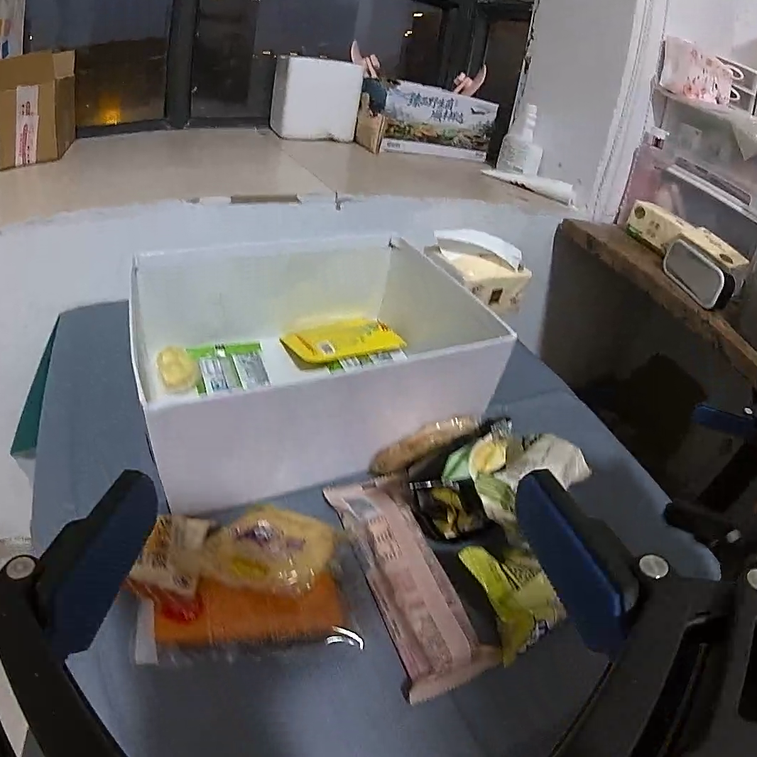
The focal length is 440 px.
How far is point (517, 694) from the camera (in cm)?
20.6
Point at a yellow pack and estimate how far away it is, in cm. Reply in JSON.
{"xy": [337, 340], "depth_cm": 46.1}
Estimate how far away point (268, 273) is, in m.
0.434
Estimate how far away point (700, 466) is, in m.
0.976
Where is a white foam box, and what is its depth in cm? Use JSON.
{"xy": [313, 427], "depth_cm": 28.8}
